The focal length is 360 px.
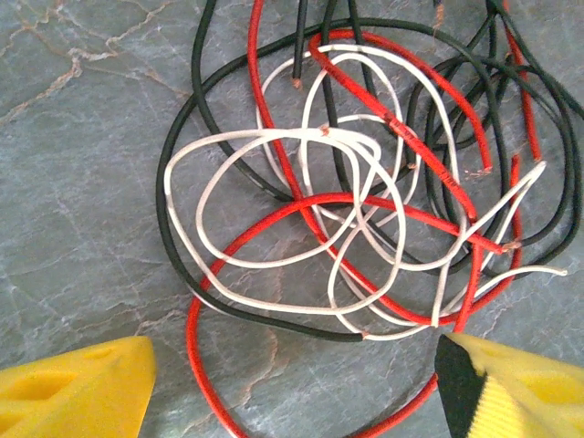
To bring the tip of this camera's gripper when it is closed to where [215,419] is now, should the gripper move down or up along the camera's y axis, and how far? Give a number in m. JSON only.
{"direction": "down", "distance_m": 0.032}

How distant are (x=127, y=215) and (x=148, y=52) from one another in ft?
0.189

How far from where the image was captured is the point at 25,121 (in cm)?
11.0

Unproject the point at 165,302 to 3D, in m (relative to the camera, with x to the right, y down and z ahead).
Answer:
(-0.040, 0.027, 0.118)

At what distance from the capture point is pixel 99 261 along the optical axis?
11.2 centimetres

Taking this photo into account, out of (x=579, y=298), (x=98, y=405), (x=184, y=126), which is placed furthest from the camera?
(x=579, y=298)

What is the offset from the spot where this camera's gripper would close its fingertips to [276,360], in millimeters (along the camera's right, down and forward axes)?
(-5, 15, 34)

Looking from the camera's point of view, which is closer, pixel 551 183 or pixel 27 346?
pixel 27 346

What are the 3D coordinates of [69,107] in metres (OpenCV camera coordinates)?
(-0.070, -0.036, 0.114)

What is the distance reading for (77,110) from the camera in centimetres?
11.5

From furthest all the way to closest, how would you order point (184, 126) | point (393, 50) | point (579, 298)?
point (579, 298) → point (393, 50) → point (184, 126)

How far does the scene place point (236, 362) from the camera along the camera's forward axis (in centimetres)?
12.3

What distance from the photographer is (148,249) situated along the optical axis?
0.118 metres

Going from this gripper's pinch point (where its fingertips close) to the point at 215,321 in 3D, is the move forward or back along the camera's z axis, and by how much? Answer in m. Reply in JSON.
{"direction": "forward", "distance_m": 0.029}

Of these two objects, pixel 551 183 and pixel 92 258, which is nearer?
pixel 92 258

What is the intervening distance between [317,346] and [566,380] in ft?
0.260

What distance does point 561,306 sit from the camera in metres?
0.177

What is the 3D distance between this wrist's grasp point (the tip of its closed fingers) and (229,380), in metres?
0.040

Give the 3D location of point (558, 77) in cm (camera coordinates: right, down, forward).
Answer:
(14.8, -7.8, 19.5)

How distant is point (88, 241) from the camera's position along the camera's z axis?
11.2cm

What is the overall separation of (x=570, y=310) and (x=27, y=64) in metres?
0.252

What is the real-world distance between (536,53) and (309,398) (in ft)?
0.681

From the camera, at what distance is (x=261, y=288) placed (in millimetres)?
128

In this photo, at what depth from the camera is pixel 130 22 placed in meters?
0.123

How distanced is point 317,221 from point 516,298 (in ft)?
0.355

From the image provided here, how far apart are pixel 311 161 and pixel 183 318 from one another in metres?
0.074

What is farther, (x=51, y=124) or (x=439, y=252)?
(x=439, y=252)
